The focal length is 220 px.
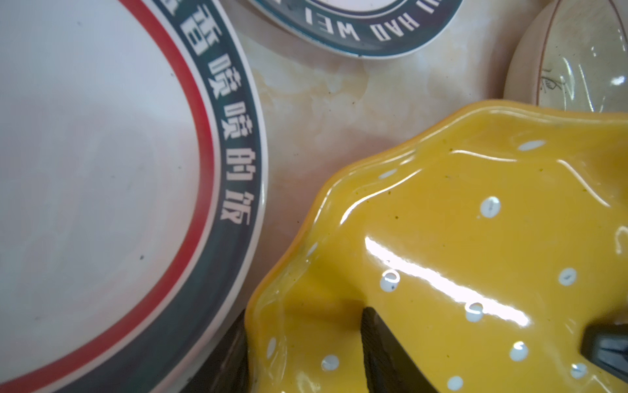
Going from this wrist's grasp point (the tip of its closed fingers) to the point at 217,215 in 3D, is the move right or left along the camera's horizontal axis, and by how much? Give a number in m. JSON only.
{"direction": "left", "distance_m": 0.037}

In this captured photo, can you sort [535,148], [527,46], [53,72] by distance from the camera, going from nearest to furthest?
[53,72] < [535,148] < [527,46]

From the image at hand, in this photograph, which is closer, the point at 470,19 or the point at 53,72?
the point at 53,72

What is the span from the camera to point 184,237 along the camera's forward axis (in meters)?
0.086

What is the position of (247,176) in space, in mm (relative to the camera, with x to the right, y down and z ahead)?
(-25, -6, 87)

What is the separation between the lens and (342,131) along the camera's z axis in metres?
0.117

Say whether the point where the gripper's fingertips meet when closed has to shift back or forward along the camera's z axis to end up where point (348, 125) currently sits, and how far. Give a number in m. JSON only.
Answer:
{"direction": "forward", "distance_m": 0.023}

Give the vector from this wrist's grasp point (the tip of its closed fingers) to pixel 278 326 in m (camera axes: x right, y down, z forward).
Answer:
(-0.012, -0.002, -0.011)

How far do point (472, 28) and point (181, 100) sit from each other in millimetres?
195

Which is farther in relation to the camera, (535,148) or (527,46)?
(527,46)

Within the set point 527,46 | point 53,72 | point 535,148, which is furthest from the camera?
point 527,46

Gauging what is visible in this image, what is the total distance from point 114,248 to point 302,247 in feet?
0.226

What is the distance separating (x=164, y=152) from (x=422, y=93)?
5.72 inches

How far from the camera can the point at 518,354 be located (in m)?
0.108

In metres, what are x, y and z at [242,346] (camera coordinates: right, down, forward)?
(-0.023, 0.049, 0.075)

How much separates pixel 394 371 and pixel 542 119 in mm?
103

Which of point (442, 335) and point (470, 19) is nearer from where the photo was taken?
point (442, 335)

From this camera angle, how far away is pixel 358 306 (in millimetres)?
91

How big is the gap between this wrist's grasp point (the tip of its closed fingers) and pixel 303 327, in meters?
0.008

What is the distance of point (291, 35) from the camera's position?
0.104 meters

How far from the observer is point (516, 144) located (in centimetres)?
9.3

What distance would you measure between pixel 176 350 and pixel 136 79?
9.1 centimetres

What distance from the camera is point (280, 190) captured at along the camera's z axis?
105 millimetres

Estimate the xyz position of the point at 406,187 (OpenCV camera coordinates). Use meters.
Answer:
(0.041, -0.002, 0.092)

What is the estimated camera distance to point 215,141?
8.7cm

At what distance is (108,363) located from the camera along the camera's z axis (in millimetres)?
73
